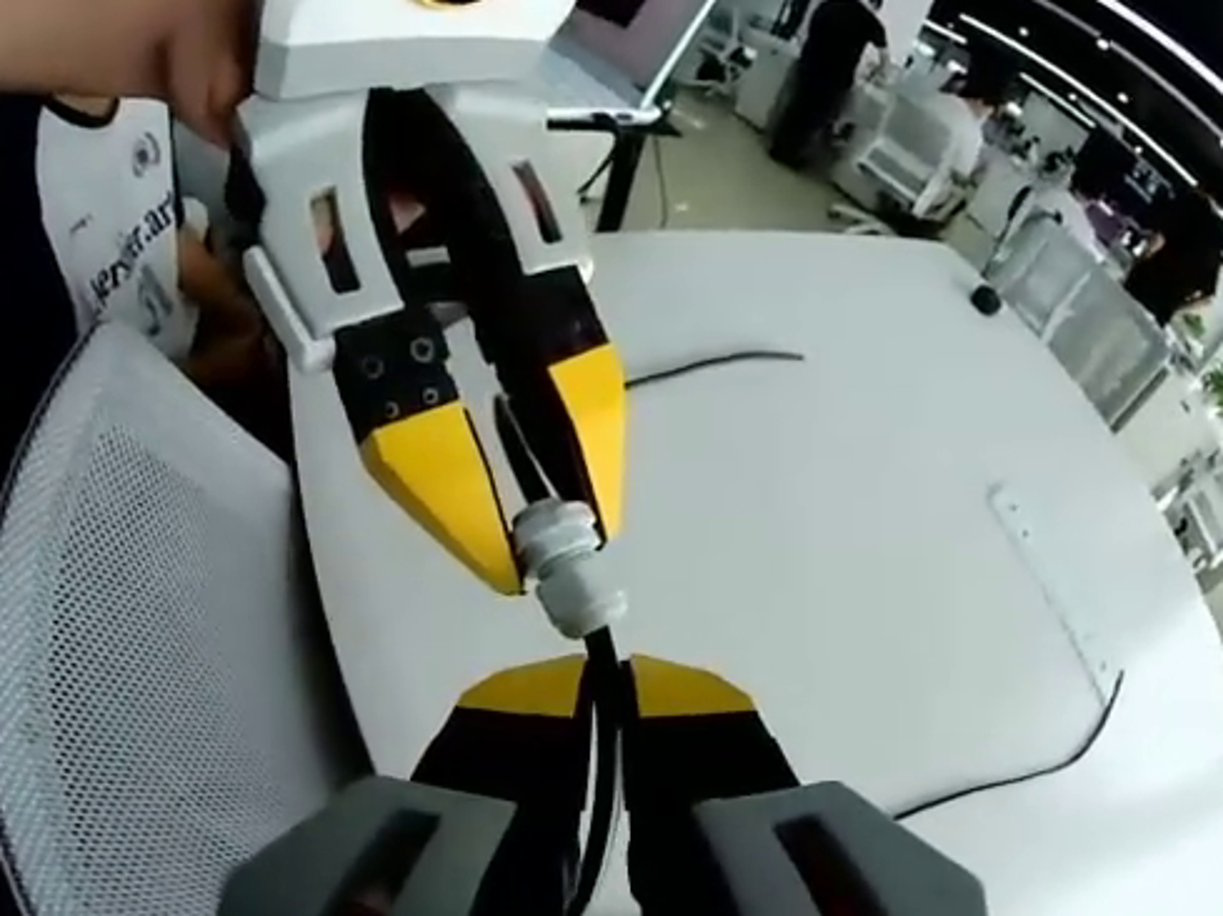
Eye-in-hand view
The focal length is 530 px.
[request] Please estimate the real-world length of the gland, taking its longest visible dimension. Give it in cm.
[reply] 3.3 cm
[request] Depth of the gland from the viewer (cm)?
[reply] 11.6 cm
